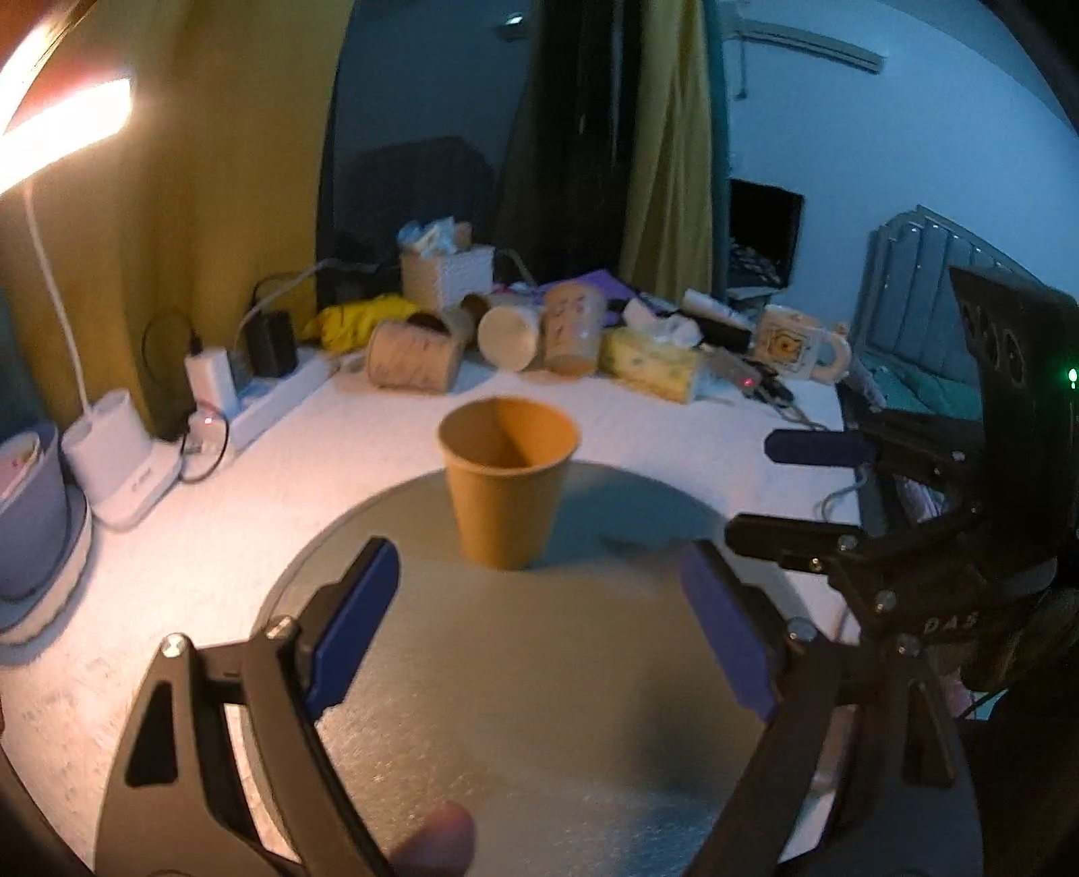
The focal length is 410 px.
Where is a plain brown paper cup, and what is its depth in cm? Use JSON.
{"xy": [506, 481], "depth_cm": 18.0}
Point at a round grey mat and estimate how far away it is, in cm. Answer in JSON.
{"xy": [539, 674], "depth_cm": 17.4}
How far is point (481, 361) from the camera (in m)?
0.48
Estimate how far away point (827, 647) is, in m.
0.06
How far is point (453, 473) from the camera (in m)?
0.19
